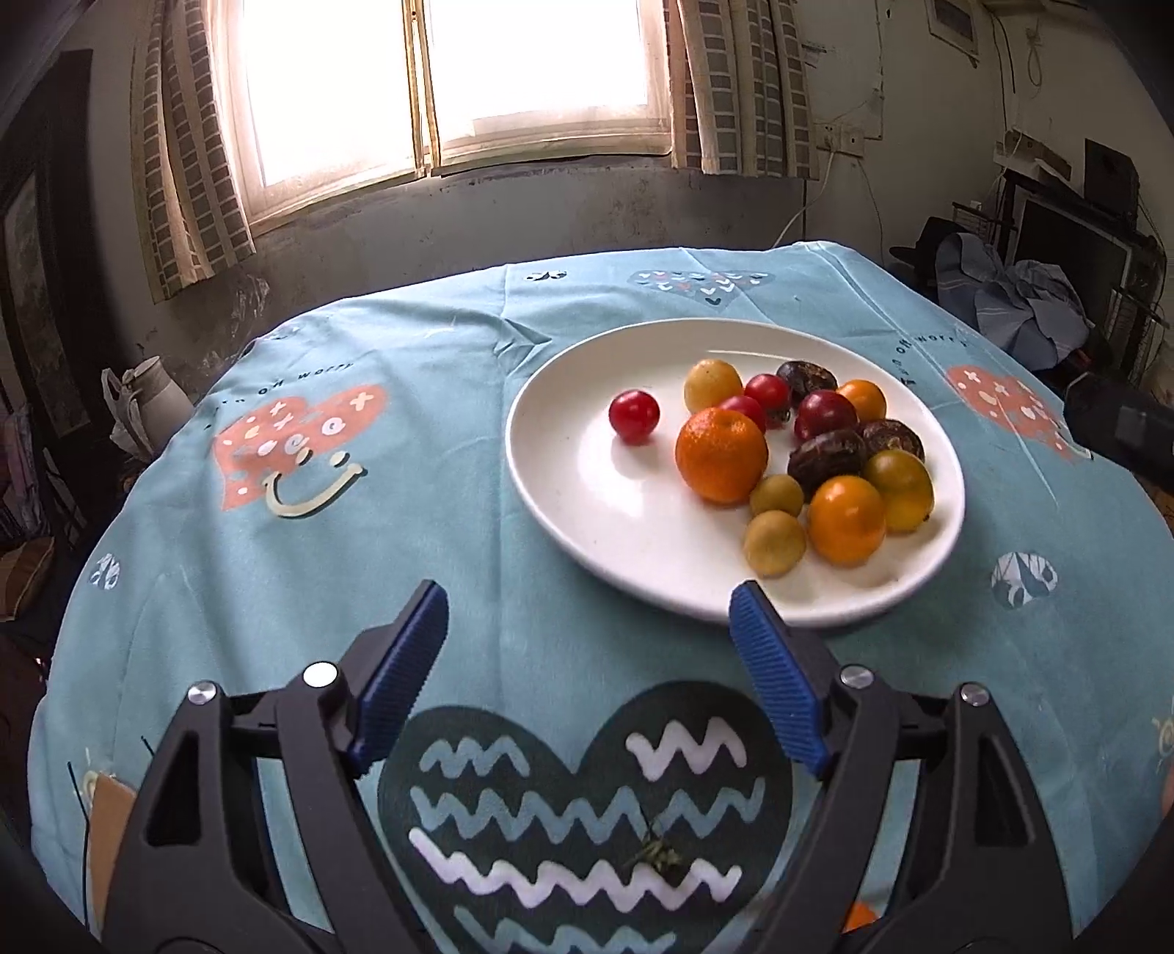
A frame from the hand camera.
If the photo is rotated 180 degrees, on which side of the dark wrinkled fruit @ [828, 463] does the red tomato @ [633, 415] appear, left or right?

right

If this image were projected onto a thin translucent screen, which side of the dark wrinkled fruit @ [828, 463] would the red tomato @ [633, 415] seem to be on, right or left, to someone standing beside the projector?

left

